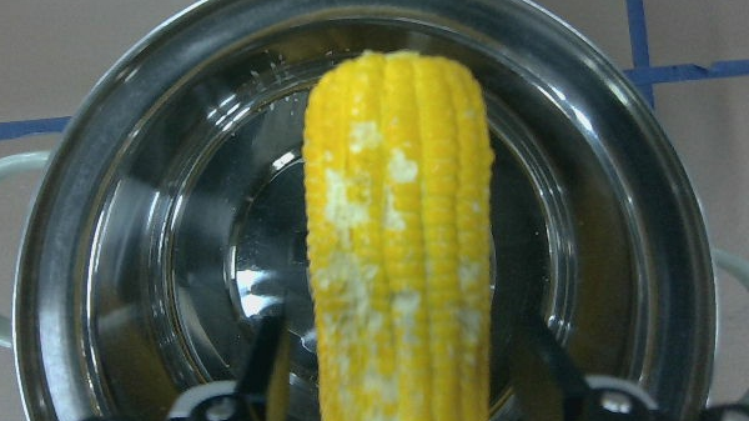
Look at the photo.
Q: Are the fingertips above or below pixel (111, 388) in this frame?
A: above
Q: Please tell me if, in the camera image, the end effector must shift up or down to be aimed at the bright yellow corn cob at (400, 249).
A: up
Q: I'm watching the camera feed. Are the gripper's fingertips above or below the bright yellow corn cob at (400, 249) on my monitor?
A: below
